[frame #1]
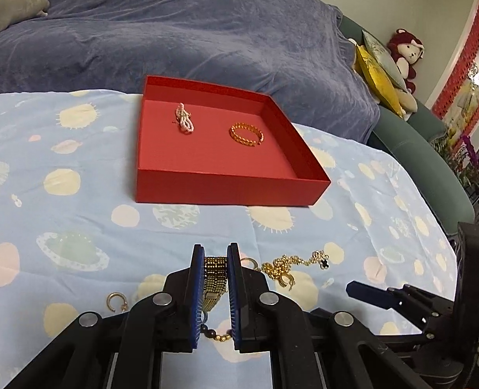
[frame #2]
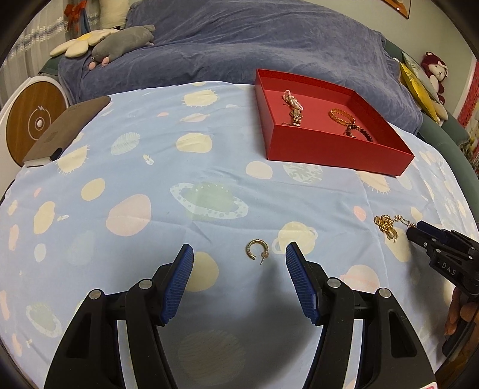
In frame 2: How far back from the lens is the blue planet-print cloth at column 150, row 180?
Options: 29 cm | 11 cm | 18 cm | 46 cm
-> 18 cm
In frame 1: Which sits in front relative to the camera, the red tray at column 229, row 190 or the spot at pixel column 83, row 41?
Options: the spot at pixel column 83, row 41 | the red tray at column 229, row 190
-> the red tray at column 229, row 190
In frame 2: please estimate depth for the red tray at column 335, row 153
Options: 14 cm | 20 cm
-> 20 cm
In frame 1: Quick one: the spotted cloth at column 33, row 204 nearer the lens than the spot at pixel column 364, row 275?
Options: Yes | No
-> Yes
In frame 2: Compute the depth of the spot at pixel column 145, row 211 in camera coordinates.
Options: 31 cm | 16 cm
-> 16 cm
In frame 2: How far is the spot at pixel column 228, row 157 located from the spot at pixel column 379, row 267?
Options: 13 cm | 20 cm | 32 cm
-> 20 cm
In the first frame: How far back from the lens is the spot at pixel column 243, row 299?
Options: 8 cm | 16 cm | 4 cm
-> 8 cm
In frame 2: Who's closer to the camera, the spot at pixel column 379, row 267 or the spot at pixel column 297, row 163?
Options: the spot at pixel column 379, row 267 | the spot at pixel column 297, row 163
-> the spot at pixel column 379, row 267
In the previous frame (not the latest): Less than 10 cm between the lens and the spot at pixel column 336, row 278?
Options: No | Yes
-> No
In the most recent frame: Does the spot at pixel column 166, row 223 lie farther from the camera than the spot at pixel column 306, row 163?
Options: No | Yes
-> No
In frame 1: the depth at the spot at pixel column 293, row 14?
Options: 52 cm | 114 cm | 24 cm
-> 114 cm
